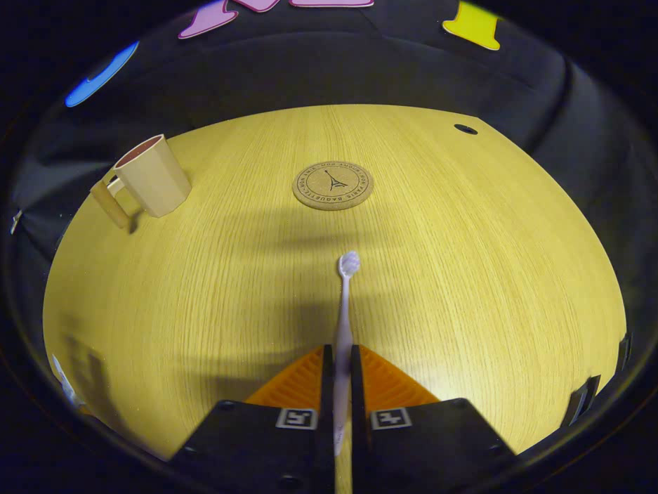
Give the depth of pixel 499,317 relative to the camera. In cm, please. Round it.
Roughly 16 centimetres from the viewpoint.

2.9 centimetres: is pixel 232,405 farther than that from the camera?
Yes.

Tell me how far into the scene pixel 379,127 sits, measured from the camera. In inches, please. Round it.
About 14 inches.

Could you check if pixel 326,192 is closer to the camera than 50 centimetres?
Yes.

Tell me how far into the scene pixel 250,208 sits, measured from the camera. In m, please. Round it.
Somewhere near 0.24 metres.

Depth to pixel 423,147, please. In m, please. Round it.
It's about 0.31 metres away.

